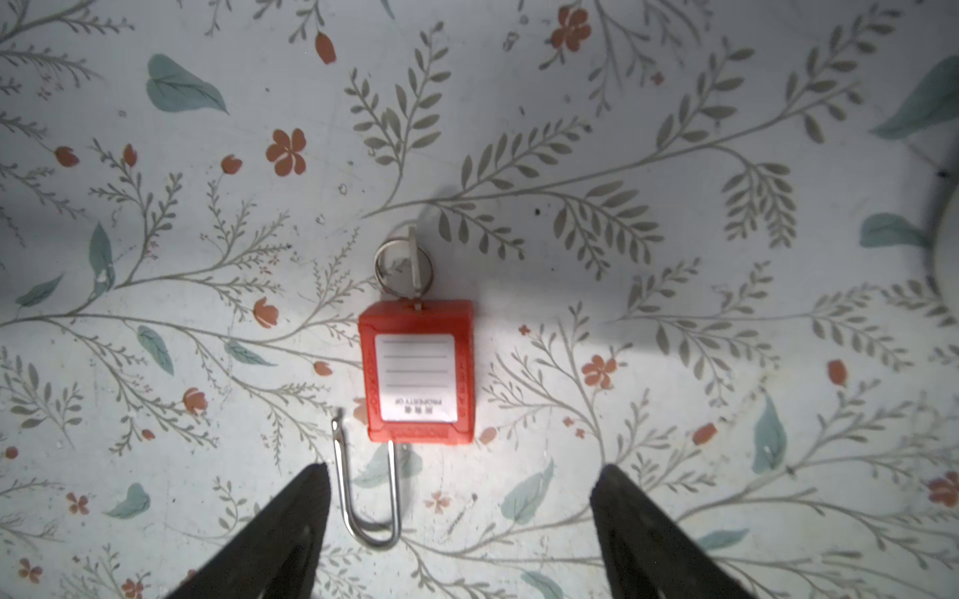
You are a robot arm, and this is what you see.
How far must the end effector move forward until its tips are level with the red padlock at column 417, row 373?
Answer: 32mm
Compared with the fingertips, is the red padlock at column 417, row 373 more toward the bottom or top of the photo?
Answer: top
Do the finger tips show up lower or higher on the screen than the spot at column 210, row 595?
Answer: higher
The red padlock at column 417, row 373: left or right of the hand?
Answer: left
